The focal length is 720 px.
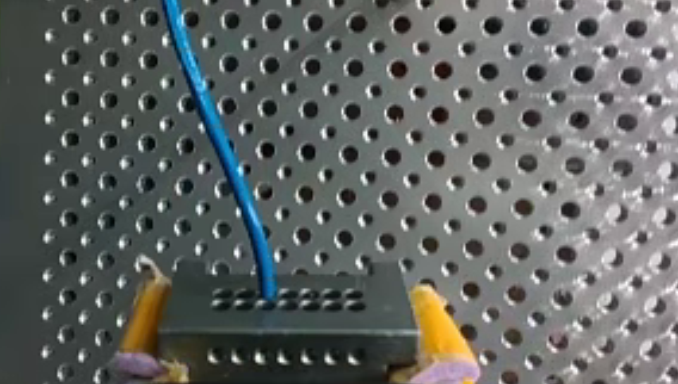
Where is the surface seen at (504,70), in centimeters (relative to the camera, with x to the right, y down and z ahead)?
(7.3, -5.4, 32.7)

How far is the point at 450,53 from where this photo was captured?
328mm

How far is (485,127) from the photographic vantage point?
1.084 feet

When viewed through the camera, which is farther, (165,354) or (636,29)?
(636,29)

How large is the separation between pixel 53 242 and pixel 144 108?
83mm

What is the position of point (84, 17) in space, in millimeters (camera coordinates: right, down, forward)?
(-122, -84, 339)

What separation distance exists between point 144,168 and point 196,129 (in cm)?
3.3

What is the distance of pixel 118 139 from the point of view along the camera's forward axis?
34.7cm

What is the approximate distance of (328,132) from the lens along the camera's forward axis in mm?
342

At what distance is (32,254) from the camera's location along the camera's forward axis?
1.168 ft

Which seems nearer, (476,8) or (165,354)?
(165,354)

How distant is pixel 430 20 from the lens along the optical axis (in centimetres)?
32.8

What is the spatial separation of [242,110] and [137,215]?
0.246ft

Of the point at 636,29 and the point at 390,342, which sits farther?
the point at 636,29

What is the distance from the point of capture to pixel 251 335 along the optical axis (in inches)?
4.19

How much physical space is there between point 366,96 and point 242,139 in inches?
2.45

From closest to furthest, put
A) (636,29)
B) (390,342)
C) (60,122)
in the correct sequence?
1. (390,342)
2. (636,29)
3. (60,122)

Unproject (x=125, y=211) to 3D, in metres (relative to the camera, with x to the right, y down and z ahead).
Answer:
(-0.106, 0.009, 0.351)

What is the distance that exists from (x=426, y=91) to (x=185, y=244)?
0.137m

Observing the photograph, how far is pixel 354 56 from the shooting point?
13.10 inches

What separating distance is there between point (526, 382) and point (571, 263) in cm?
5.8

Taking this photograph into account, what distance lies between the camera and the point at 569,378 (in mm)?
334

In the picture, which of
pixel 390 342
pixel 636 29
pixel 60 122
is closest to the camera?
pixel 390 342
